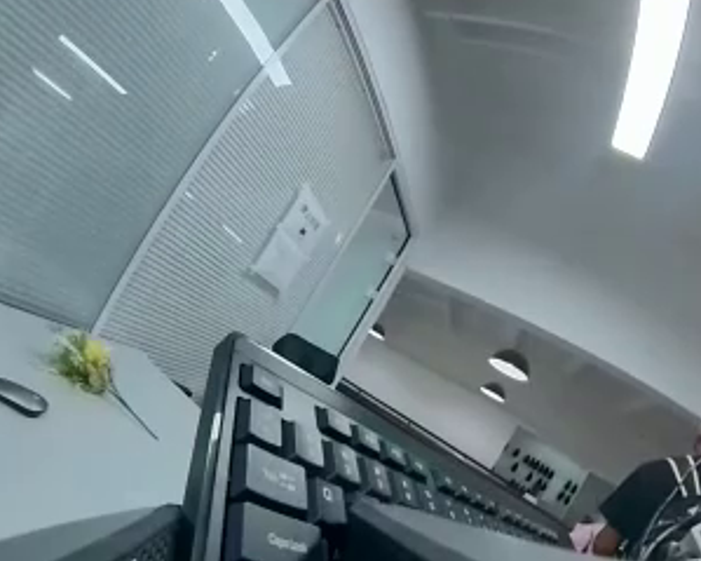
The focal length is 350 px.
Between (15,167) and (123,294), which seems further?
(123,294)

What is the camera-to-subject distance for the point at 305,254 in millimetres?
1823

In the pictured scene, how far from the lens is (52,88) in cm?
63.9

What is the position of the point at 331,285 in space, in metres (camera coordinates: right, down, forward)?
(-0.115, 0.028, 2.249)

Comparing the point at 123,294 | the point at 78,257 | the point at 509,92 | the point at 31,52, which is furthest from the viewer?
the point at 509,92

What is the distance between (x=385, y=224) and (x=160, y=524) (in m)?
2.654

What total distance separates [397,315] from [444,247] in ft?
8.287

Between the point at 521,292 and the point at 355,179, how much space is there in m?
1.615

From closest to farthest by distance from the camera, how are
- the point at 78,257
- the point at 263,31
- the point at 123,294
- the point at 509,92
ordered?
the point at 78,257, the point at 123,294, the point at 263,31, the point at 509,92

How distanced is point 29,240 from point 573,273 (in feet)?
10.626

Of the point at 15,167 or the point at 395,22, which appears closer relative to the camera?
the point at 15,167

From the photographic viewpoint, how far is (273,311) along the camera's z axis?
5.792 feet

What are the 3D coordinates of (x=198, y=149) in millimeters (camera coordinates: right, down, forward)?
(-480, -450, 1081)

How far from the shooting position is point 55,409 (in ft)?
1.459

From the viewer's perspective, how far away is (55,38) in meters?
0.600

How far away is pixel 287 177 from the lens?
1501 mm

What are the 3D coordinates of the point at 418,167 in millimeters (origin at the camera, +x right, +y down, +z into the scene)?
(484, -785, 2526)

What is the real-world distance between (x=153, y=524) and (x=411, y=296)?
5.449 m

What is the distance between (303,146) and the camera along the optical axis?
1.524 m

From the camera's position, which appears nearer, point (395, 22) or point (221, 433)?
point (221, 433)

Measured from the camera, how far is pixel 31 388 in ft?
1.462

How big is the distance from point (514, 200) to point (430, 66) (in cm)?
141.5

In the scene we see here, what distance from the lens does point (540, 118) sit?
243.2cm
